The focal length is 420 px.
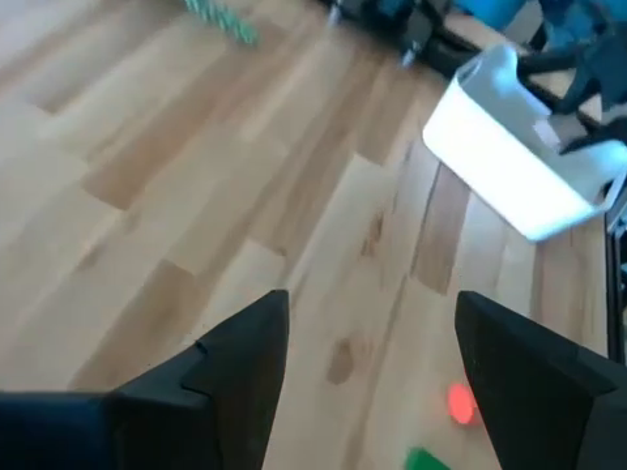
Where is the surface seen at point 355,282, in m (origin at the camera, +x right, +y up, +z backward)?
(0.036, -0.040, -0.357)

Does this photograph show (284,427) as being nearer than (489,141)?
Yes

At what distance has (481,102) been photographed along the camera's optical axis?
493 millimetres

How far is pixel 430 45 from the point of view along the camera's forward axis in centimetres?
53.0

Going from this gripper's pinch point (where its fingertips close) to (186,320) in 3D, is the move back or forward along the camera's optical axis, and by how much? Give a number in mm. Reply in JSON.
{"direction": "forward", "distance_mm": 193}

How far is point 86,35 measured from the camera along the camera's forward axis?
39.8cm

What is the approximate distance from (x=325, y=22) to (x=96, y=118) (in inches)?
11.96

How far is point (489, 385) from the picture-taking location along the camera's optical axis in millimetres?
87

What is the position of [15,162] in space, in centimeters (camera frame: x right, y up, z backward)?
(-21.7, 5.3, -32.0)

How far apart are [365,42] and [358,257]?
30.7 cm

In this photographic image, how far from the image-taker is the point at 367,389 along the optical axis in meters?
0.32

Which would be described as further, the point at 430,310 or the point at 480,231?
the point at 480,231

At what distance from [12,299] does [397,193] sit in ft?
1.05

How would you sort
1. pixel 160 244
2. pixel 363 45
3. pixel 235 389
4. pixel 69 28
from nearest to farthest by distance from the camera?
pixel 235 389
pixel 160 244
pixel 69 28
pixel 363 45

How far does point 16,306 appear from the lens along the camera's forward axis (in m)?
0.28

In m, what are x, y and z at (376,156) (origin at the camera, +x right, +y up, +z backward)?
(0.066, 0.082, -0.438)

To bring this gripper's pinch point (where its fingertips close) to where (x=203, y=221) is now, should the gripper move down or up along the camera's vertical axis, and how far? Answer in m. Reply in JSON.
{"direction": "up", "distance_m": 0.031}

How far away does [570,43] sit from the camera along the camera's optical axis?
0.47 metres

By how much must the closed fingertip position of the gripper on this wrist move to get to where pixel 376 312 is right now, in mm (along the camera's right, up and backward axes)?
(36, -44, -240)

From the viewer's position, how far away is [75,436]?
0.04 meters

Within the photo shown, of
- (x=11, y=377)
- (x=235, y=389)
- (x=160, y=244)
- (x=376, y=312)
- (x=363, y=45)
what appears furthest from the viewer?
(x=363, y=45)

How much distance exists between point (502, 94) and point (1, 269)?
20.42 inches

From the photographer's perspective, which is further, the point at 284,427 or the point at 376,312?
the point at 376,312

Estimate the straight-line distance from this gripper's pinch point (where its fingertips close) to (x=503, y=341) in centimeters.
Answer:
3.5

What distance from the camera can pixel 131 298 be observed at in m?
0.30

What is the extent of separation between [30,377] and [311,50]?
16.16 inches

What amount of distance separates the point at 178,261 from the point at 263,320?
25.1 cm
